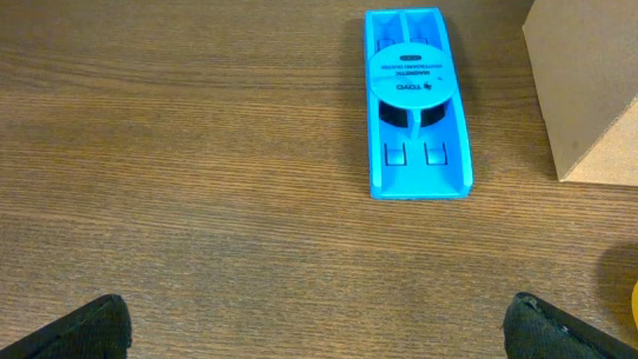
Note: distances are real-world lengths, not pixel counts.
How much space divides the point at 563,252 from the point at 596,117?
0.069 meters

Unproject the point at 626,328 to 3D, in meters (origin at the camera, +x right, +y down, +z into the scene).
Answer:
(0.141, 0.069, 0.173)

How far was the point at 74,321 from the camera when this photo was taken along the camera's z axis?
7.7cm

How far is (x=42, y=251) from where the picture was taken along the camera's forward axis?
214 millimetres

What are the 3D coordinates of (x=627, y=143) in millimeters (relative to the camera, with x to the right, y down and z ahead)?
(142, -17, 172)

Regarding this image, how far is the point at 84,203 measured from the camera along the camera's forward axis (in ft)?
0.749

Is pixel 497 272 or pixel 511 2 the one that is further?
pixel 511 2

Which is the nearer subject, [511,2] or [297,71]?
[297,71]

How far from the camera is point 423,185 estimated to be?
0.682 ft

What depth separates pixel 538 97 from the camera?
0.240m

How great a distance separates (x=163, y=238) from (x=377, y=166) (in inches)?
4.90

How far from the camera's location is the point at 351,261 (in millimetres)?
199

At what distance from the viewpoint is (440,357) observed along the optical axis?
0.173 m

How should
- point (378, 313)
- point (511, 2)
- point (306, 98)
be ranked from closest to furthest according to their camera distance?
1. point (378, 313)
2. point (306, 98)
3. point (511, 2)

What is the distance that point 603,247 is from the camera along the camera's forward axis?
19.2cm

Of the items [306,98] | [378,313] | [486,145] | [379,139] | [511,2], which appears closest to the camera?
[378,313]

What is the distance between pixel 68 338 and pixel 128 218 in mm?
160

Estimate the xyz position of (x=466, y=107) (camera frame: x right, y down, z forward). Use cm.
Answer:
(9.5, -4.6, 24.4)

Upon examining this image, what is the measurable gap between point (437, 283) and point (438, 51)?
0.454ft

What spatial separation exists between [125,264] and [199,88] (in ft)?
0.420

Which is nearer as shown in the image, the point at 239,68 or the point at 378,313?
the point at 378,313

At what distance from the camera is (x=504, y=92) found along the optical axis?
248mm

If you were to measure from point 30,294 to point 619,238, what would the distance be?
12.19 inches
